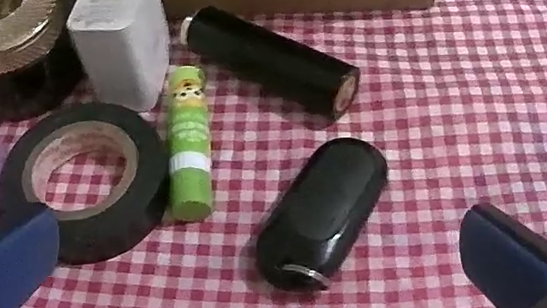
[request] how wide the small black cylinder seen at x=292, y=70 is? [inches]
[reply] 0.8 in
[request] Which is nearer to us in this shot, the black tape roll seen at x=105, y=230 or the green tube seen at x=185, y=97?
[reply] the black tape roll
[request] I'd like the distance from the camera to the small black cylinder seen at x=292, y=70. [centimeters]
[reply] 24.6 cm
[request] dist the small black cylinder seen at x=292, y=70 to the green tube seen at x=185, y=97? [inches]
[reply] 1.7 in
